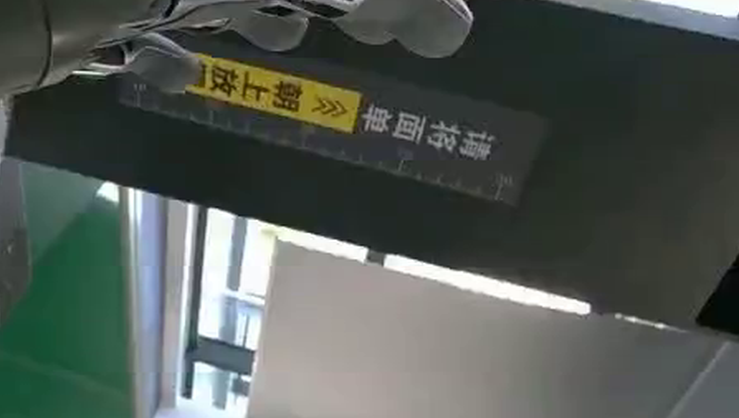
Input: Say the depth of the surface at (x=642, y=227). Report lengths in centimetres. Format: JSON
Output: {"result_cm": 32.2}
Input: Could you work out the distance between the surface at (x=617, y=48) and the surface at (x=696, y=308), in centimetres? Format: JSON
Output: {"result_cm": 13.0}
Input: If I'm looking through this camera, how far away is the surface at (x=696, y=308), in centimetres? Format: JSON
Output: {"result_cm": 33.8}
Input: Tell me how far into the scene the surface at (x=529, y=281) sits, measured from the camera. Report lengths in centimetres. Format: JSON
Output: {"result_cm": 34.2}
